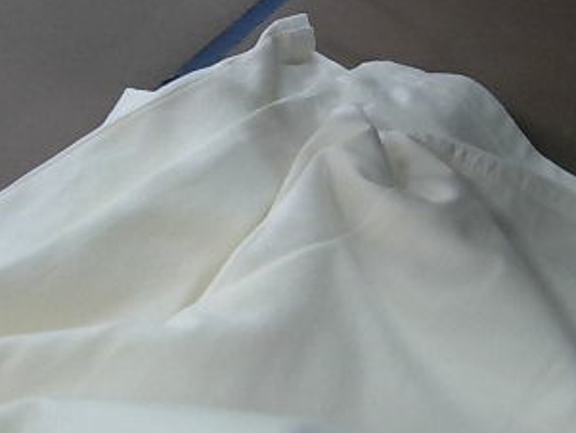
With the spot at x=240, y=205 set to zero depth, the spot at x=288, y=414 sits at -58 mm.
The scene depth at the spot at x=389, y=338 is 301 mm.
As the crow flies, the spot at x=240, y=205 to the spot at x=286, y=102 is 58 mm.
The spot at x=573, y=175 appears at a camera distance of 392 mm.
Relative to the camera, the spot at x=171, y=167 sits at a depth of 325 mm.
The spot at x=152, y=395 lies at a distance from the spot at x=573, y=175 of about 222 mm.
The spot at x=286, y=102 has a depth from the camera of 365 mm.
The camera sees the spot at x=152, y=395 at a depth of 263 mm.
